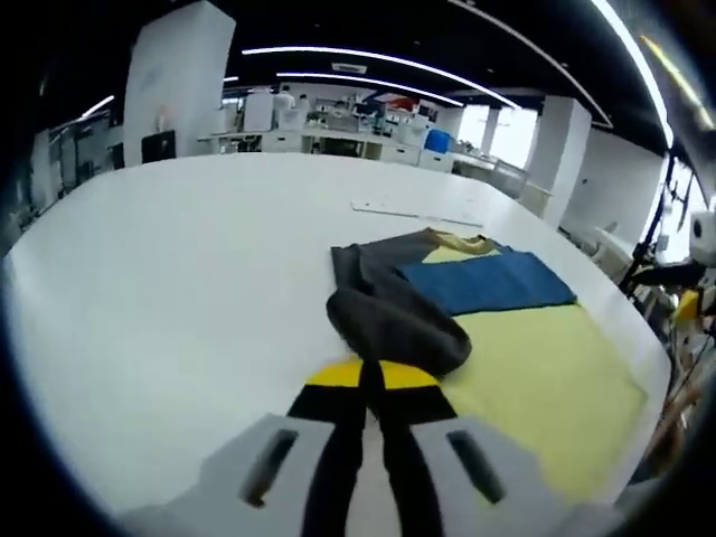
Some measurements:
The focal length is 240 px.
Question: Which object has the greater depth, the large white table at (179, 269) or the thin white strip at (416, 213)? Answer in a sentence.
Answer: Ranking the large white table at (179, 269) and the thin white strip at (416, 213) by depth, the farther comes out as the thin white strip.

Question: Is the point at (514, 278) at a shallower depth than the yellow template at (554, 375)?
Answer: no

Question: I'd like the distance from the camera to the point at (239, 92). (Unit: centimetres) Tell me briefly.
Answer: The depth of the point at (239, 92) is 356.8 cm.

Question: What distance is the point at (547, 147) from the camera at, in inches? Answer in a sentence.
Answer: The distance between the lens and the point at (547, 147) is 109.7 in.

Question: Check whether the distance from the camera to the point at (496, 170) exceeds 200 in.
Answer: no

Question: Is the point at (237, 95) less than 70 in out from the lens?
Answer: no

